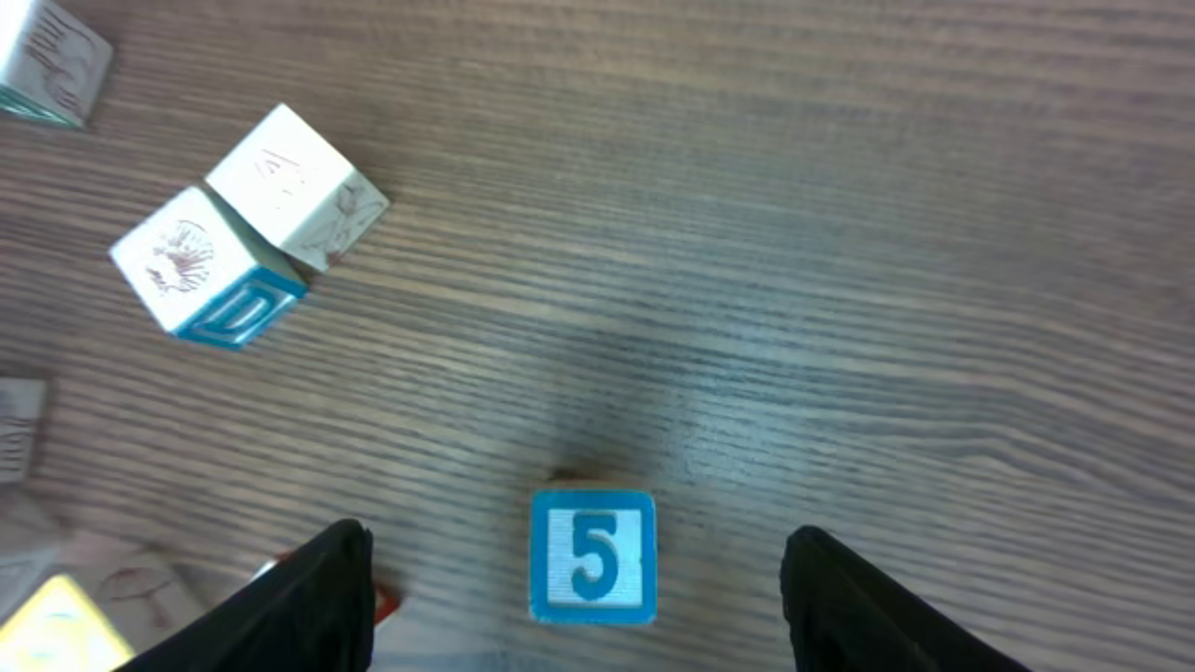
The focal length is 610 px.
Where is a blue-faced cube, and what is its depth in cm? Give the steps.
Location: (217, 282)
Edge pixels: (155, 314), (255, 234)
Span in pixels = √((255 - 155)² + (314 - 234)²) = 128 px
Physical span ≈ 3.3 cm
Depth = focal length × physical span / span in pixels = 610 × 3.3 / 128 = 15.7 cm
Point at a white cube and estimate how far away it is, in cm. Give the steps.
Location: (292, 185)
Edge pixels: (259, 232), (336, 150)
Span in pixels = √((336 - 259)² + (232 - 150)²) = 112 px
Physical span ≈ 3.0 cm
Depth = focal length × physical span / span in pixels = 610 × 3.0 / 112 = 16.3 cm
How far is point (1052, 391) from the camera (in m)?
0.174
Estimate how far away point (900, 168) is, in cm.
18.8
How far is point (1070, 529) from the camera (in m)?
0.168
